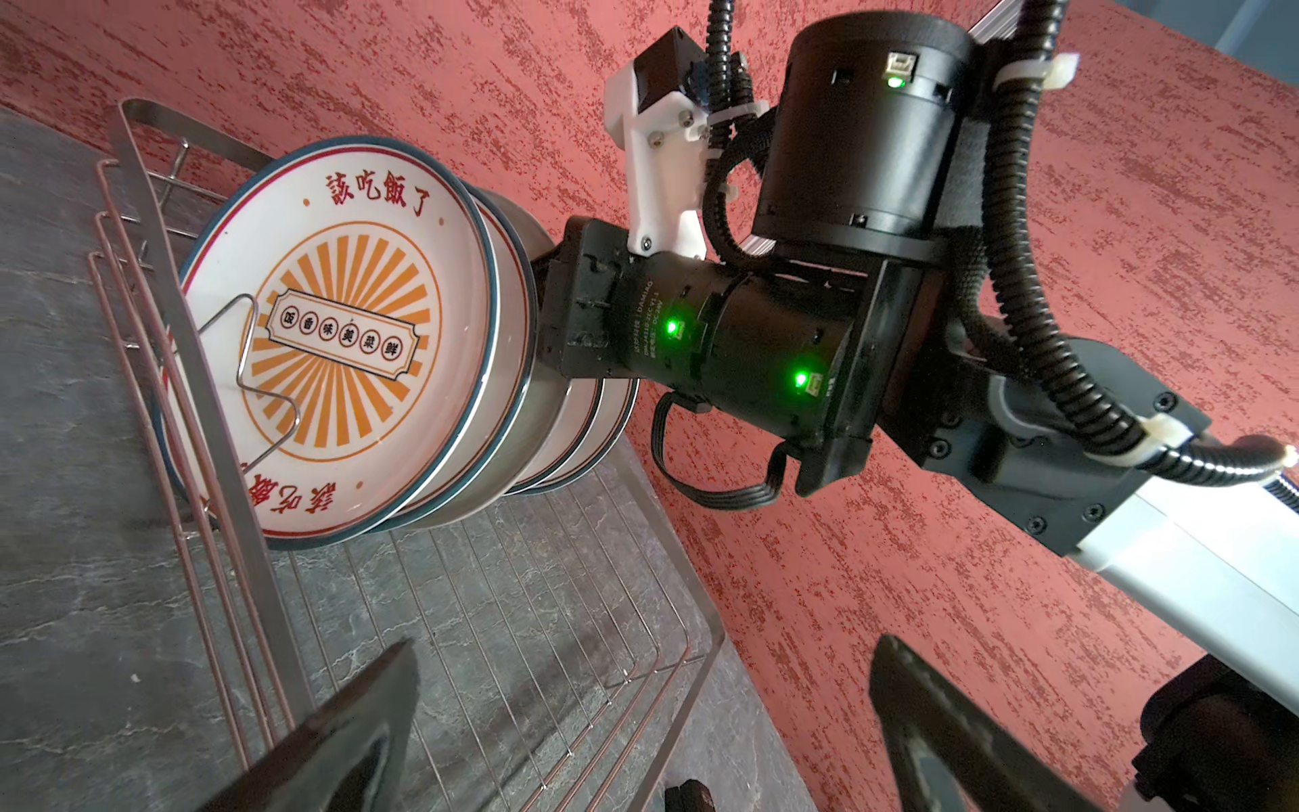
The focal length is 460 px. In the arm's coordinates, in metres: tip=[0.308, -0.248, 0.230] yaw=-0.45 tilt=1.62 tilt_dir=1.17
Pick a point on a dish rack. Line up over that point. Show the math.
Dish rack: at (557, 613)
Going straight down, the gripper lands: below the picture
Gap right in the picture ≈ 0.129 m
Gap up in the picture ≈ 0.246 m
Picture right, in the arm's axes = (cos(yaw), sin(yaw)) = (cos(-0.45), sin(-0.45)) = (0.900, -0.435)
Picture up, in the arm's axes = (-sin(yaw), cos(yaw)) = (0.435, 0.900)
Move = gap right × picture right + gap up × picture up = 0.129 × (0.900, -0.435) + 0.246 × (0.435, 0.900) = (0.223, 0.165) m
New position = tip + move = (0.308, -0.248) + (0.223, 0.165) = (0.531, -0.083) m
Length of the move = √(0.223² + 0.165²) = 0.277 m
Lined up already (within 0.02 m)? 0.277 ≥ 0.02, so no
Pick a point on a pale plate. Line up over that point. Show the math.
Pale plate: at (354, 241)
Going straight down, the gripper lands: below the picture
Gap right in the picture ≈ -0.153 m
Gap up in the picture ≈ 0.202 m
Picture right, in the arm's axes = (cos(yaw), sin(yaw)) = (cos(-0.45), sin(-0.45)) = (0.900, -0.435)
Picture up, in the arm's axes = (-sin(yaw), cos(yaw)) = (0.435, 0.900)
Move = gap right × picture right + gap up × picture up = -0.153 × (0.900, -0.435) + 0.202 × (0.435, 0.900) = (-0.050, 0.248) m
New position = tip + move = (0.308, -0.248) + (-0.050, 0.248) = (0.258, 0.000) m
Length of the move = √((-0.050)² + 0.248²) = 0.253 m
Lined up already (within 0.02 m)? 0.253 ≥ 0.02, so no
